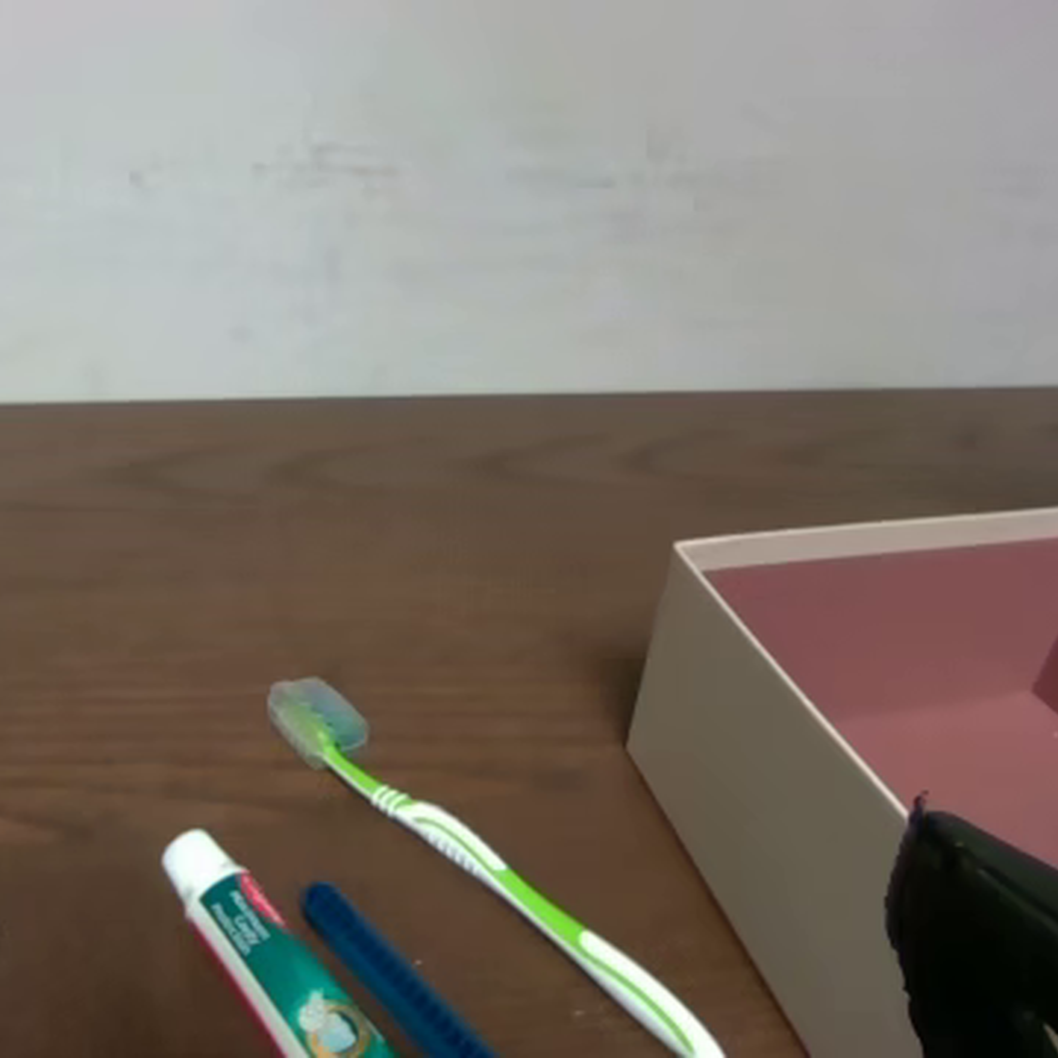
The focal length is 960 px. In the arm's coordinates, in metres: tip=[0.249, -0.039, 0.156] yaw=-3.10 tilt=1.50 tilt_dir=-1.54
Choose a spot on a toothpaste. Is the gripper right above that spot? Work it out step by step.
Toothpaste: at (289, 994)
Going straight down, the gripper lands: below the picture
Error right in the picture ≈ -0.019 m
Error up in the picture ≈ 0.085 m
Picture right, in the arm's axes = (cos(yaw), sin(yaw)) = (cos(-3.10), sin(-3.10)) = (-0.999, -0.042)
Picture up, in the arm's axes = (-sin(yaw), cos(yaw)) = (0.042, -0.999)
Move = error right × picture right + error up × picture up = -0.019 × (-0.999, -0.042) + 0.085 × (0.042, -0.999) = (0.023, -0.084) m
Goal = tip + move = (0.249, -0.039) + (0.023, -0.084) = (0.272, -0.123) m
Length of the move = √(0.023² + (-0.084)²) = 0.087 m
Lined up (within 0.02 m)? 0.087 ≥ 0.02, so no
